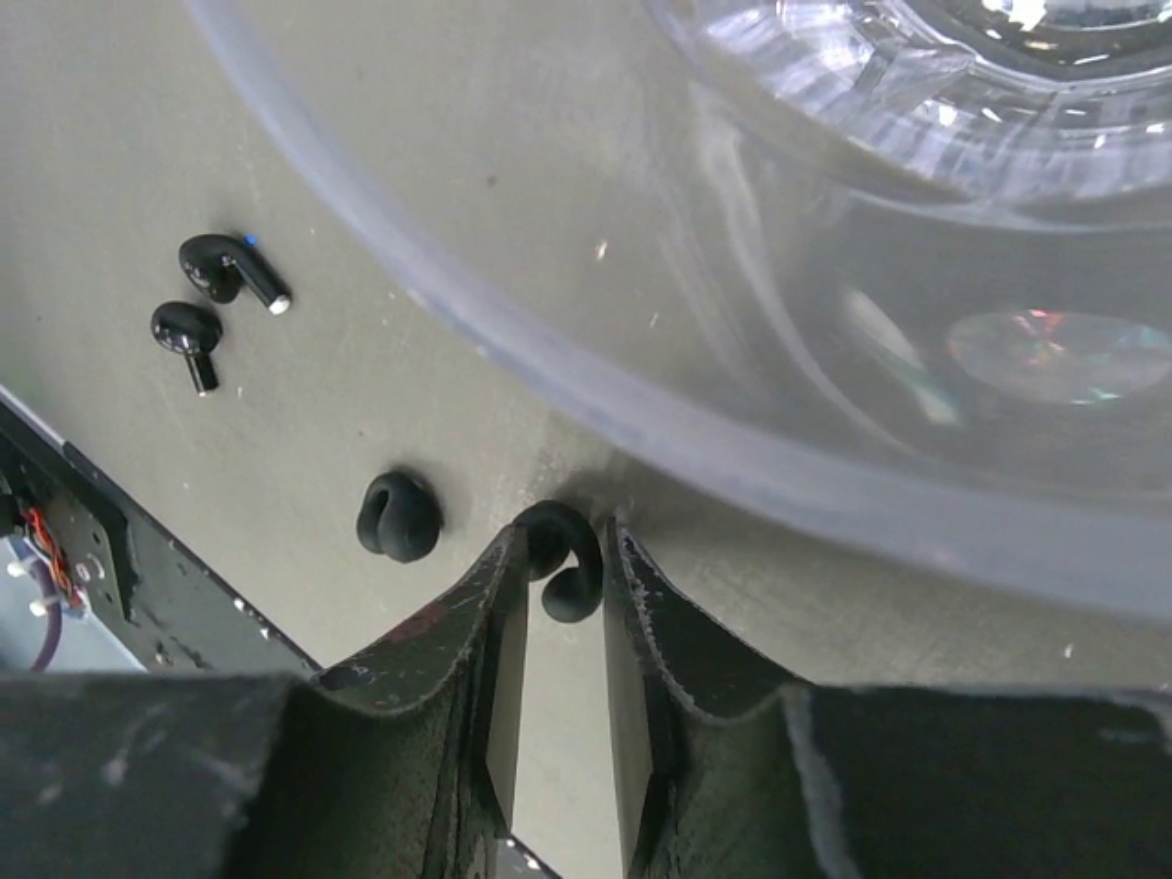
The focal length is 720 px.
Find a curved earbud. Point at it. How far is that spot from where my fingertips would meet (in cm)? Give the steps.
Where the fingertips would meet: at (567, 543), depth ~ 14.9 cm
Curved earbud: at (222, 264), depth ~ 18.6 cm
Forward = object depth - fingertip depth = 18.6 - 14.9 = 3.7 cm
Right of the fingertips ~ -9.1 cm
Down from the fingertips ~ -6.7 cm
Straight-line distance = sqrt(forward**2 + right**2 + down**2) = sqrt(3.7**2 + (-9.1)**2 + (-6.7)**2) = 11.9 cm
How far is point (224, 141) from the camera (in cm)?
17.7
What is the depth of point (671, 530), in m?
0.146
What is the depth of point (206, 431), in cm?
24.3
